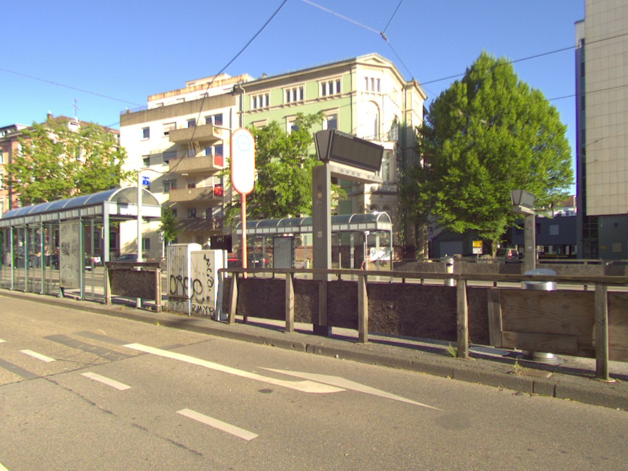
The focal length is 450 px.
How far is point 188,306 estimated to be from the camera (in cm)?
908

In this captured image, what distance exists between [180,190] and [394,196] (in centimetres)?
2073

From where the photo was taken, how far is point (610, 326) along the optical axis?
467 cm

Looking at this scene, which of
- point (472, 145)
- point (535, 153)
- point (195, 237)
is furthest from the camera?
point (195, 237)

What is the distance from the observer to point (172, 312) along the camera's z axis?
9400 millimetres

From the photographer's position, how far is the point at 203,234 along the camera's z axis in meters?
42.0

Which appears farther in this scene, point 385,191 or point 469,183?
point 385,191

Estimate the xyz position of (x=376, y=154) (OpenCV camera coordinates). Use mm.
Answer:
(1119, -1406, 8224)

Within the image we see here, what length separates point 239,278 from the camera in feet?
27.2

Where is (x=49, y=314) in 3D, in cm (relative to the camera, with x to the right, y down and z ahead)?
(-636, 184, 1054)

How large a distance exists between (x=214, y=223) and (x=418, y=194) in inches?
704

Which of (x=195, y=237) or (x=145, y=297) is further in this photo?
(x=195, y=237)

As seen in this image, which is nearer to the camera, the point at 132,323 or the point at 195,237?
the point at 132,323

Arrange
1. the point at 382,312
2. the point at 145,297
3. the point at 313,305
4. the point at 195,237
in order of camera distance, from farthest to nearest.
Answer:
1. the point at 195,237
2. the point at 145,297
3. the point at 313,305
4. the point at 382,312

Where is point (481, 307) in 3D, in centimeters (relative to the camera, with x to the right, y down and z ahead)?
(201, 85, 556)

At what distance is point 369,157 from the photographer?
315 inches

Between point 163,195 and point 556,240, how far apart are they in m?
53.9

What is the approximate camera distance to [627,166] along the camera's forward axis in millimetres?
33493

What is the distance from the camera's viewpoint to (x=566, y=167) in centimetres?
3240

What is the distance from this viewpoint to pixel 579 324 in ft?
16.1

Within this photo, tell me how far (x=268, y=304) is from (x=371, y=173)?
2.91 metres

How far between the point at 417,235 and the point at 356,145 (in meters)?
34.8

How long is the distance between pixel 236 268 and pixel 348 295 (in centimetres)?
250
